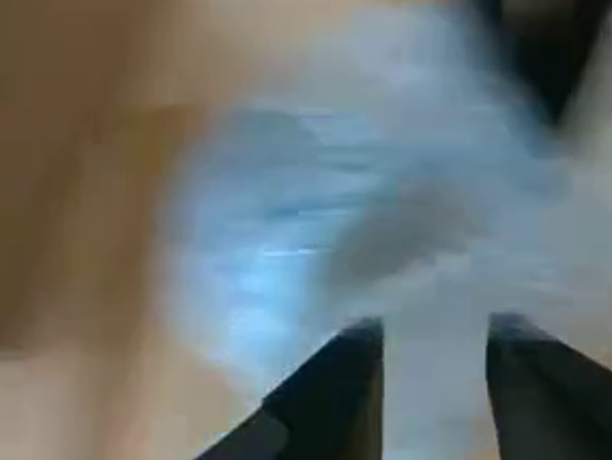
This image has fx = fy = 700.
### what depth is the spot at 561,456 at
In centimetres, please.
Estimated at 7.4 cm.

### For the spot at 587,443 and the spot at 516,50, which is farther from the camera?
That's the spot at 516,50.

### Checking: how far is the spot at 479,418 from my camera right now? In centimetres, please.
Roughly 20.7 cm from the viewpoint.

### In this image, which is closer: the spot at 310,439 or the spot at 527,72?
The closer one is the spot at 310,439.

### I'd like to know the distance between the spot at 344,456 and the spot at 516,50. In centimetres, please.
Around 11.1 cm.

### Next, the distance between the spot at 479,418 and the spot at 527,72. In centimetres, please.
Best guess: 10.9 cm.

